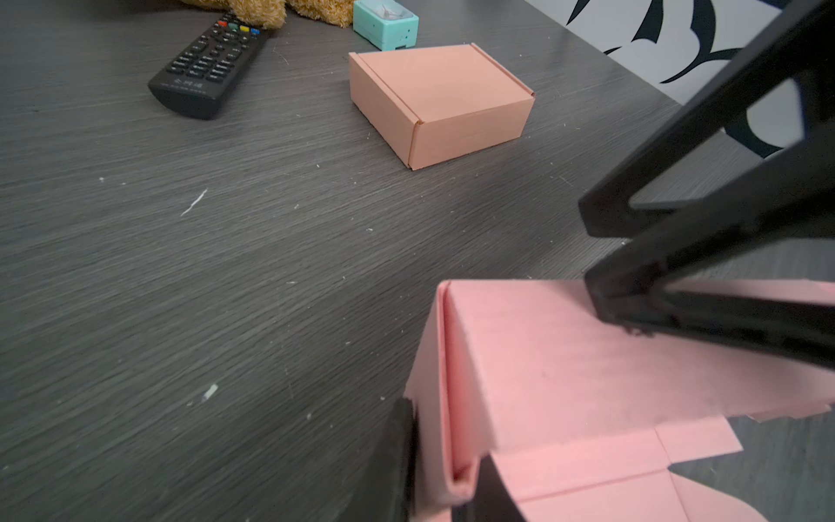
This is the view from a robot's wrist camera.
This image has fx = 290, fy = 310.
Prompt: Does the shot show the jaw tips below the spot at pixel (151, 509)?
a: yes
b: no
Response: b

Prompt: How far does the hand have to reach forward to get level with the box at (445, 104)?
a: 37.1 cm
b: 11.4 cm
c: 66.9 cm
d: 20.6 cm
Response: d

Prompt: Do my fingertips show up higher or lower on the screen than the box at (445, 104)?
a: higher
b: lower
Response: b

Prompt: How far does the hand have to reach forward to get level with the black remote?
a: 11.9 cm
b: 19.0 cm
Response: b

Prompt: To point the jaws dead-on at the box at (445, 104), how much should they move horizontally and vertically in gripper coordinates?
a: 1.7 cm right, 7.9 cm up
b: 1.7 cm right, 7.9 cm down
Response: a

